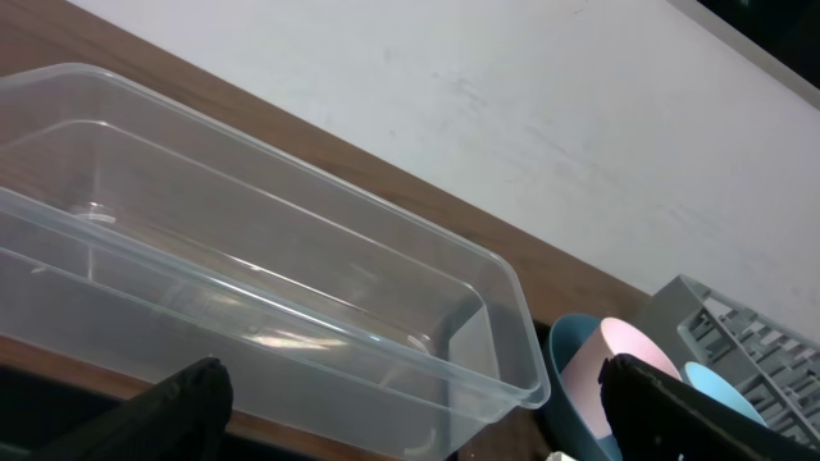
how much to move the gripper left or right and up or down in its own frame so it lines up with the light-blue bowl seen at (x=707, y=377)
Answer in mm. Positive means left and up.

(-263, -206)

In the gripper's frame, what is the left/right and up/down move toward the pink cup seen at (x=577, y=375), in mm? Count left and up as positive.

(-133, -181)

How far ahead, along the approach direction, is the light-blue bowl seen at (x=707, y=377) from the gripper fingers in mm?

203

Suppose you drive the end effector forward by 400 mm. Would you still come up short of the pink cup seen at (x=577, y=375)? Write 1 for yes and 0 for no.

0

